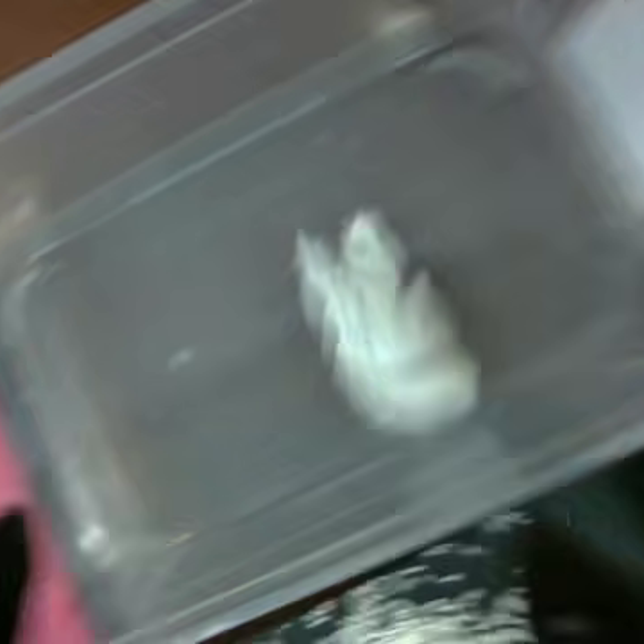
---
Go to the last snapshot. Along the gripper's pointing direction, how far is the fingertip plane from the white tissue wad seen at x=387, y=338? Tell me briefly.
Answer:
About 16.6 centimetres, forward only.
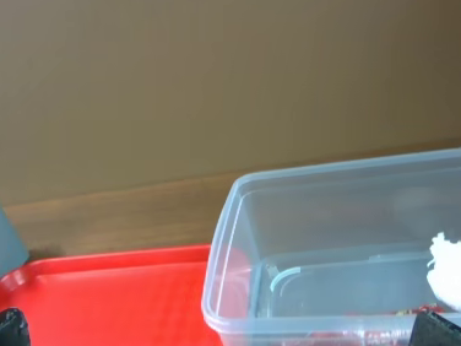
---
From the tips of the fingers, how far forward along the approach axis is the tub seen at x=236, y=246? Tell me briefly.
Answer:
That'd be 18.4 centimetres.
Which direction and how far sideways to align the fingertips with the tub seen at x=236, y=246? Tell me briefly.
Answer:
Looks like 1.1 centimetres right.
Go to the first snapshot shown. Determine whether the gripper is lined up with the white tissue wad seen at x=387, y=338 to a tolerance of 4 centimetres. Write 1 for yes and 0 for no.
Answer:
0
